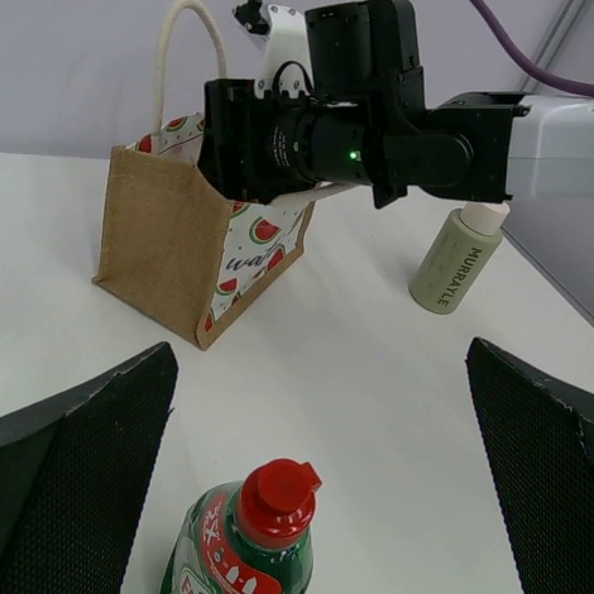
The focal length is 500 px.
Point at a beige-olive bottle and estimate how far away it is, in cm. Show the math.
Location: (469, 236)
Endpoints: (436, 236), (482, 267)
Size in pixels = √((482 - 436)² + (267 - 236)²) = 55 px
Actual size ≈ 6.6 cm
Distance = focal length × actual size / size in pixels = 500 × 6.6 / 55 = 60.0 cm
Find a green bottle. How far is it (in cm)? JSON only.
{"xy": [244, 536], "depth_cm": 19.1}
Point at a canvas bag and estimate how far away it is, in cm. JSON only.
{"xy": [188, 255], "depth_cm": 43.3}
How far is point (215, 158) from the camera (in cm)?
40.4
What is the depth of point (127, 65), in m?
0.608
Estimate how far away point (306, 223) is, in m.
0.603
